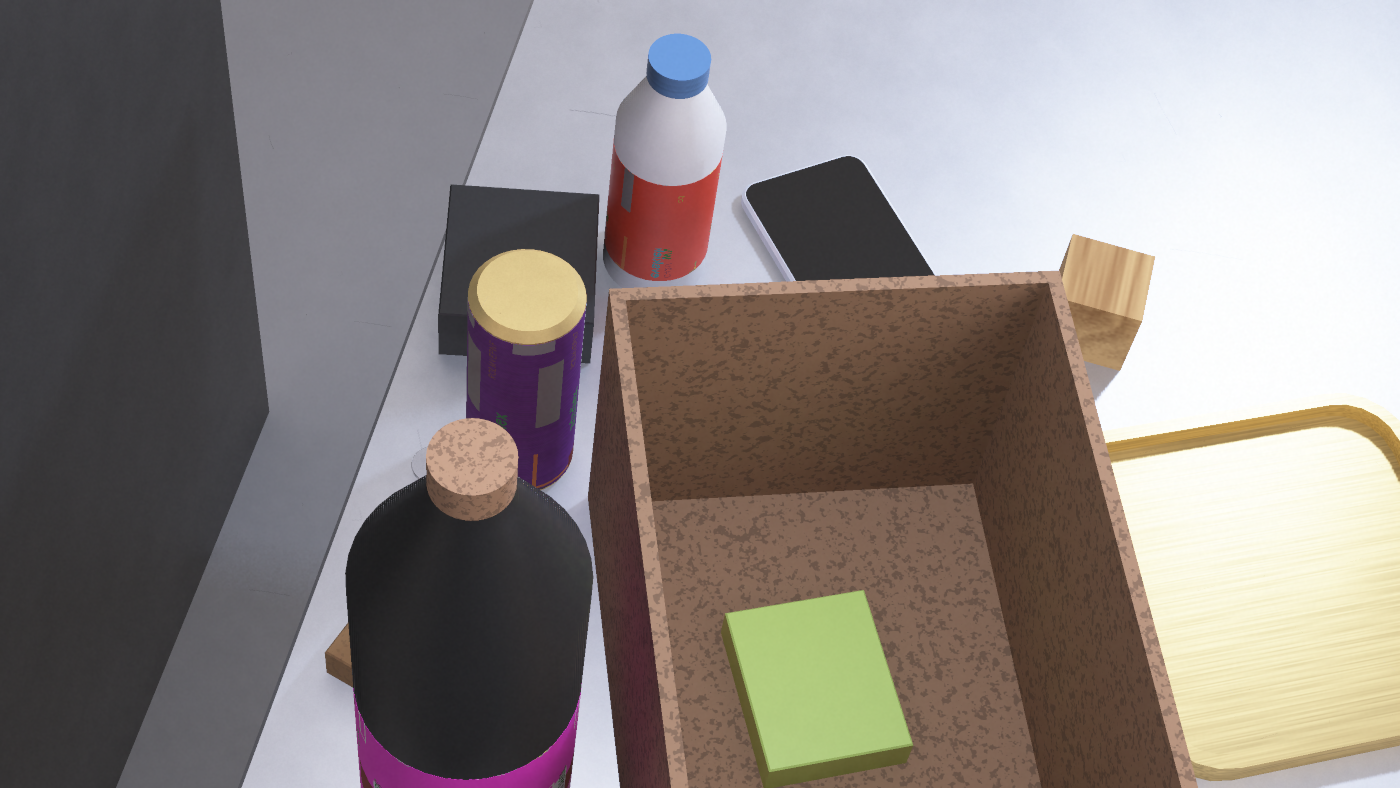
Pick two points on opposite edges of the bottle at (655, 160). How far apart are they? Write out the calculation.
Actual span ≈ 5.3 cm
Edge pixels: (612, 156), (720, 167)
Span in pixels = √((720 − 612)² + (167 − 156)²) = 109 px
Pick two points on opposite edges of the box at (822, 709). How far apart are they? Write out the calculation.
Actual span ≈ 8.4 cm
Edge pixels: (793, 602), (840, 774)
Span in pixels = √((840 − 793)² + (774 − 602)²) = 178 px
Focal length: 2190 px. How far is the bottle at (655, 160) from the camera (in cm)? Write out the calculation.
Distance = focal length × actual span ÷ span in pixels = 2190 × 5.3 ÷ 109 = 106.5 cm
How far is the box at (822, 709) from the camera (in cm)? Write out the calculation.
Distance = focal length × actual span ÷ span in pixels = 2190 × 8.4 ÷ 178 = 103.3 cm
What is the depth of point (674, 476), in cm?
105.7
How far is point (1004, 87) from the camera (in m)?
1.257
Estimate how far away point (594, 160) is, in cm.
119.7
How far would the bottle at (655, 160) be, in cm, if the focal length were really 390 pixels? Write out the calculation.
Distance = focal length × actual span ÷ span in pixels = 390 × 5.3 ÷ 109 = 19.0 cm
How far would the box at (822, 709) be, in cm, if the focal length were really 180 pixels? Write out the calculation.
Distance = focal length × actual span ÷ span in pixels = 180 × 8.4 ÷ 178 = 8.5 cm
